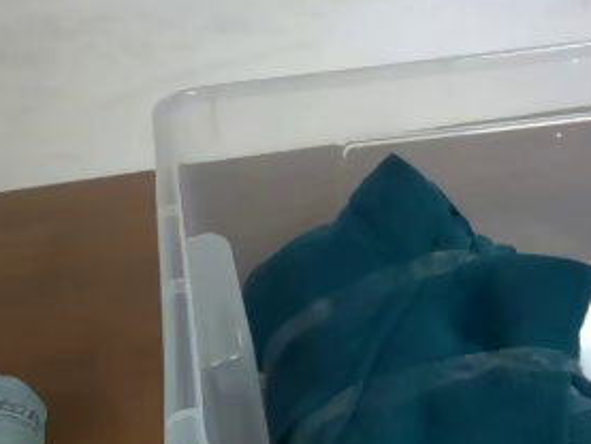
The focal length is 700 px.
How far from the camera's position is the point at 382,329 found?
11.31 inches

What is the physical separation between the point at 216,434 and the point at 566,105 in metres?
0.308

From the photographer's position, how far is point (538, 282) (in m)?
0.297

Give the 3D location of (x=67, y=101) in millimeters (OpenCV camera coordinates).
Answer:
(-192, -102, 567)

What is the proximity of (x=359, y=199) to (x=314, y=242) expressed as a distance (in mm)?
31

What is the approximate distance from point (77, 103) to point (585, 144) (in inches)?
14.83

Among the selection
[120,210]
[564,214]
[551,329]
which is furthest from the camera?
[120,210]

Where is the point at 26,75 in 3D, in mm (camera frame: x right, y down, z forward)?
(-221, -122, 549)

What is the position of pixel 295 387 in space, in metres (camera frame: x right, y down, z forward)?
(-0.001, 0.067, 0.283)

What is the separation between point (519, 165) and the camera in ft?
1.334

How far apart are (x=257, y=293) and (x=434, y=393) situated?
0.371 ft

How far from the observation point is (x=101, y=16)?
1.794ft

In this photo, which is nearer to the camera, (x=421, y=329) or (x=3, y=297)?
(x=421, y=329)

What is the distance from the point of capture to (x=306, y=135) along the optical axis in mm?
368

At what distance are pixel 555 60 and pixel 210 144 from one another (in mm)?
178

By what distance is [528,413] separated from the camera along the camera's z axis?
25.0 centimetres

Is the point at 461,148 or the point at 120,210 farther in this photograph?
the point at 120,210

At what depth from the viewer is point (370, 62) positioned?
2.040 feet

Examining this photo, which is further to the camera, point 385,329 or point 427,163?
point 427,163

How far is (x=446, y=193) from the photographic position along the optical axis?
40.3cm

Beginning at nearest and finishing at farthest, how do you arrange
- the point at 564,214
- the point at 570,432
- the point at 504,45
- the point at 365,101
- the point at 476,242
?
the point at 570,432
the point at 476,242
the point at 365,101
the point at 564,214
the point at 504,45

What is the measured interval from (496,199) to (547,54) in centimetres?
8.0

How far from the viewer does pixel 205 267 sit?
233 millimetres
